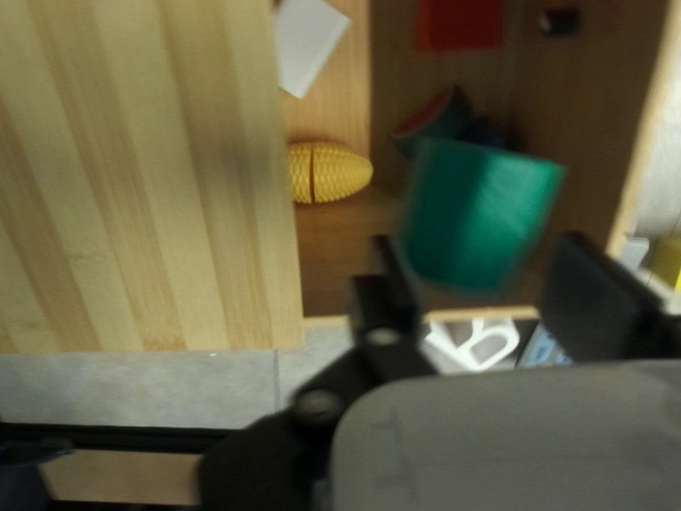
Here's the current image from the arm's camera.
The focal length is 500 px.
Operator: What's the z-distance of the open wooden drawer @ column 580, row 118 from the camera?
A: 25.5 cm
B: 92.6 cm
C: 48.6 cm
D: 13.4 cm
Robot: A: 25.5 cm
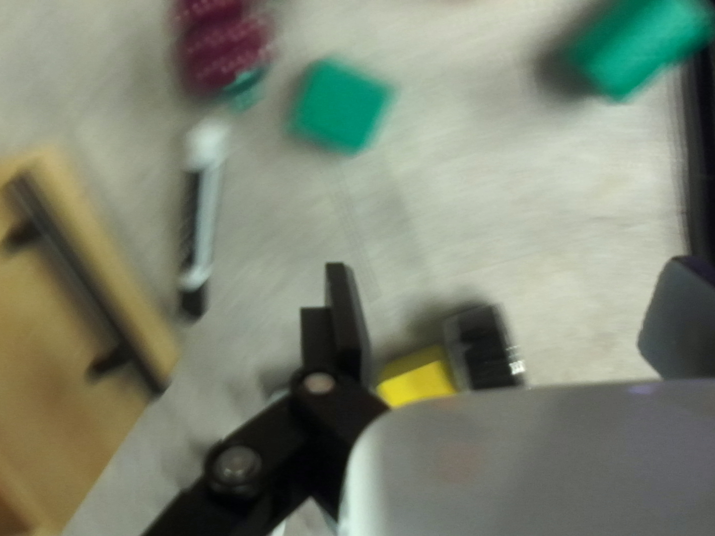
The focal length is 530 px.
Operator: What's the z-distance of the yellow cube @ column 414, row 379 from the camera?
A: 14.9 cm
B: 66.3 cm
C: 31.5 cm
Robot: C: 31.5 cm
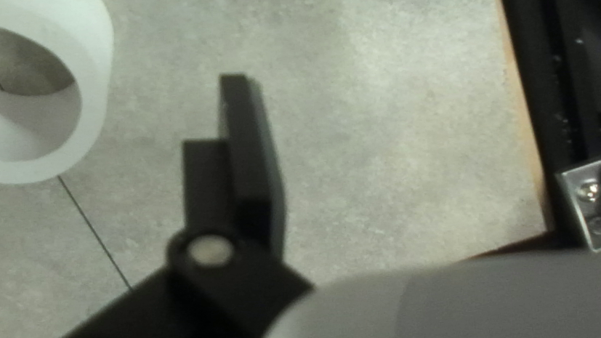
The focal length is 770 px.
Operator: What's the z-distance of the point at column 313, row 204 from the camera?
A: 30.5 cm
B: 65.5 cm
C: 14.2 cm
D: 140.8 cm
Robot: A: 30.5 cm
